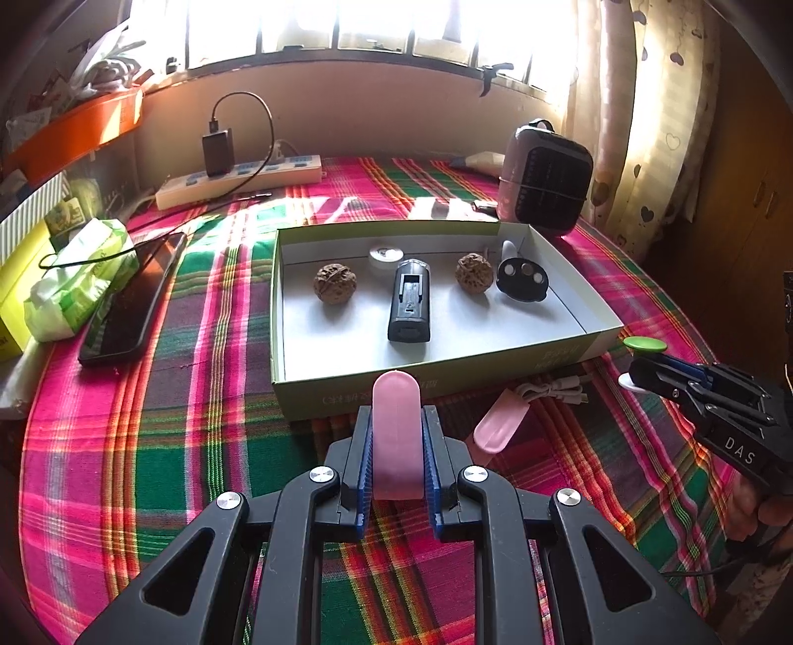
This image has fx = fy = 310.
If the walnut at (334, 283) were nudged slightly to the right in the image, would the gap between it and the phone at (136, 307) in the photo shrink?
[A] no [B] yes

[A]

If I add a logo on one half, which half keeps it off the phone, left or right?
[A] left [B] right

[B]

